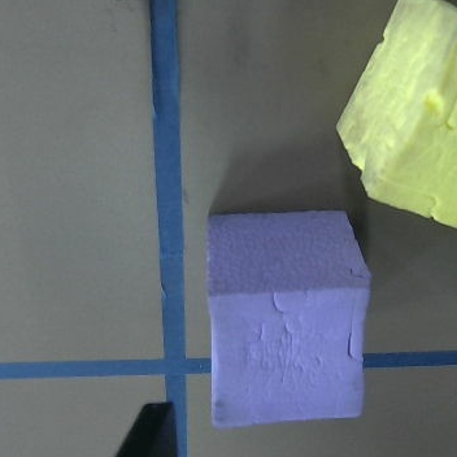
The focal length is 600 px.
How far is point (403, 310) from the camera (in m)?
0.289
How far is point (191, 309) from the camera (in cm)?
27.3
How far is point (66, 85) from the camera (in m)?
0.219
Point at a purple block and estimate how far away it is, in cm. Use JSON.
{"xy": [287, 273], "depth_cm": 21.3}
